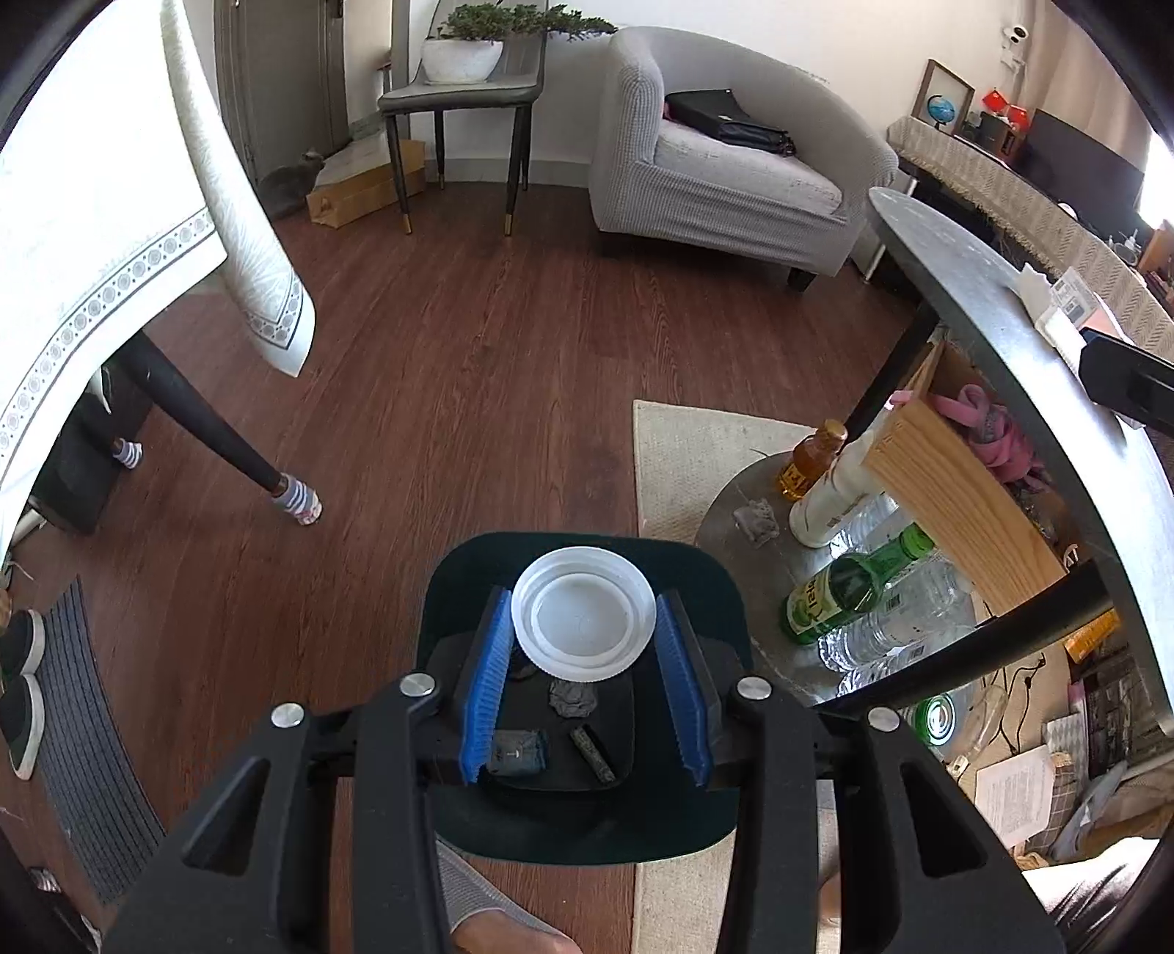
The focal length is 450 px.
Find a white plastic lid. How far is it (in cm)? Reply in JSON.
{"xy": [582, 623], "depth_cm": 11.9}
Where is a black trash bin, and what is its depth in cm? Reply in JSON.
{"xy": [704, 579], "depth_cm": 32.9}
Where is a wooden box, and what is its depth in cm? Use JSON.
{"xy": [954, 500], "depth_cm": 23.9}
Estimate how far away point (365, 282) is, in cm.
92.6
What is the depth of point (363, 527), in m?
0.599
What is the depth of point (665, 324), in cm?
92.5
